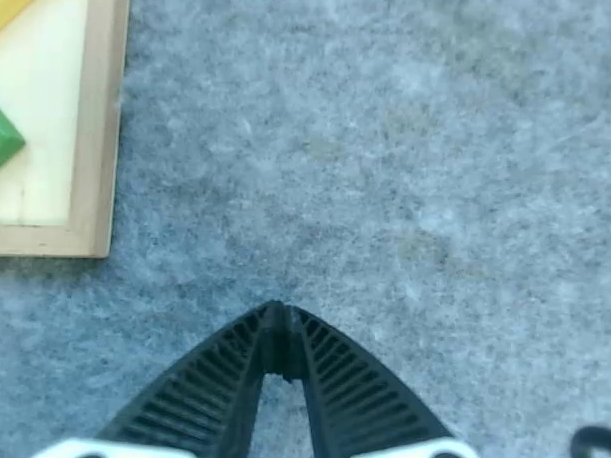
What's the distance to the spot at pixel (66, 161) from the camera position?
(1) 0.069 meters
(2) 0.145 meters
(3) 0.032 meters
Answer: 2
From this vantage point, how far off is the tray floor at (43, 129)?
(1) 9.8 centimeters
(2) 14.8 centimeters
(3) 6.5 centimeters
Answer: 2
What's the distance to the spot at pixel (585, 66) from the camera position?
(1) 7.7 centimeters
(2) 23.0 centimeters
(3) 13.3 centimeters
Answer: 3
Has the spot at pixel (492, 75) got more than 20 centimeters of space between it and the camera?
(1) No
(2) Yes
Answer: 1
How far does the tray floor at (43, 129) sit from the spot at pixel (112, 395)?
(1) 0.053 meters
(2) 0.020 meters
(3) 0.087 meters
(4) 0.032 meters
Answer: 3
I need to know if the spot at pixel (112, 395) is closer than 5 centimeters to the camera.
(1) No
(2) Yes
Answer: 1
